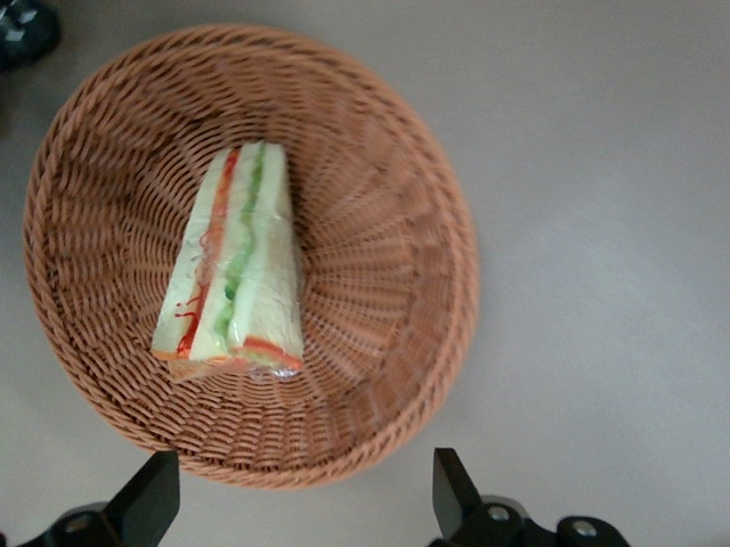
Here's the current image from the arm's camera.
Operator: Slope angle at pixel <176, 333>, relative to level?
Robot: 38°
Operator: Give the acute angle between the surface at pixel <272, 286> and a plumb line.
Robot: 20°
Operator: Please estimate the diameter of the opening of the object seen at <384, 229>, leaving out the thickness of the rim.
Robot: 27.3 centimetres
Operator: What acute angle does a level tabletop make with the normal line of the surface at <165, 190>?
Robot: 87°
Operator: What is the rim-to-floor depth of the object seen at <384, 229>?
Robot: 4.6 centimetres
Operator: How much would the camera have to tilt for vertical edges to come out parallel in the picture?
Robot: 75°
